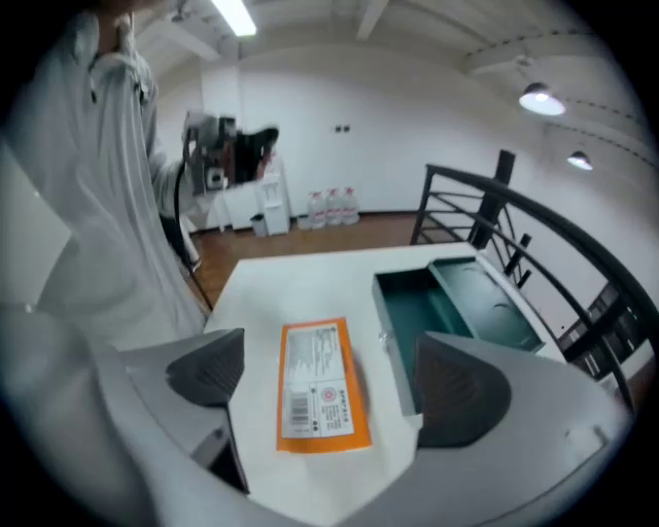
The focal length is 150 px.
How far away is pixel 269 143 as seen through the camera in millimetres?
191

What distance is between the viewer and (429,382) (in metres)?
0.05

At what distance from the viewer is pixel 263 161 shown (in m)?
0.21

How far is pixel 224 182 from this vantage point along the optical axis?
0.672ft

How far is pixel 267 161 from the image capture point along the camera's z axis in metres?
0.21
